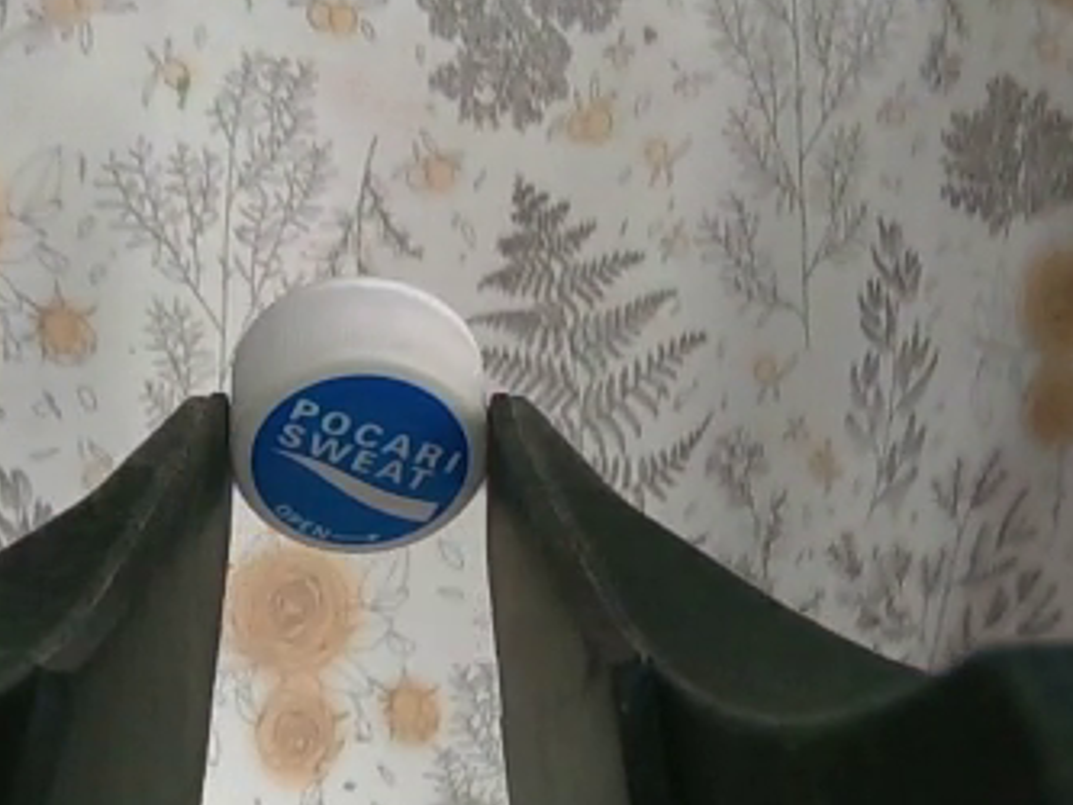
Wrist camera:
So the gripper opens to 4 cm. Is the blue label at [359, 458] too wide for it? No
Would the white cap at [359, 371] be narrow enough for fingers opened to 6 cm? Yes
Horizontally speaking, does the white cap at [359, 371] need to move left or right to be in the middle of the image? right
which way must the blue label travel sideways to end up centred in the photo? right
